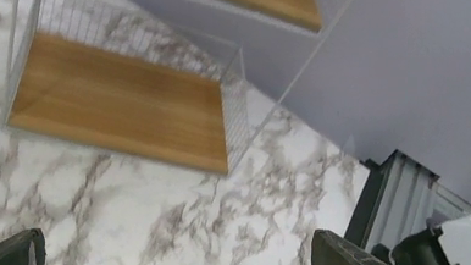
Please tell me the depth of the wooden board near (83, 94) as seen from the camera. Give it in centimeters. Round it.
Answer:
65 cm
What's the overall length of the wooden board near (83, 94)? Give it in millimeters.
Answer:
287 mm
